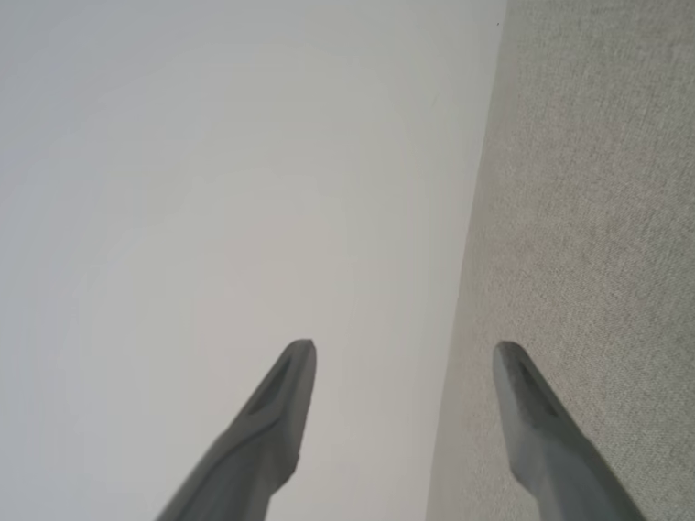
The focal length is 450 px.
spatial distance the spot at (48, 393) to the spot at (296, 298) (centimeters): 38.1
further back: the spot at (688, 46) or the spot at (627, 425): spot at (627, 425)
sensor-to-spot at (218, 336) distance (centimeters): 66.5
